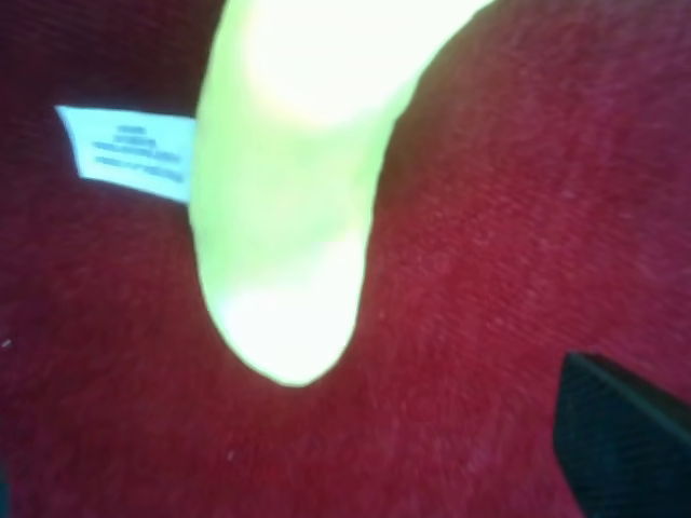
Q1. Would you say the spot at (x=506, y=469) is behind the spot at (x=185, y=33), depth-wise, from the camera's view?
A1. Yes.

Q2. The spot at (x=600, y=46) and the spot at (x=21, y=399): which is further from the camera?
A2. The spot at (x=21, y=399).

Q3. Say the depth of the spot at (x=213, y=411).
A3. 19.8 centimetres.

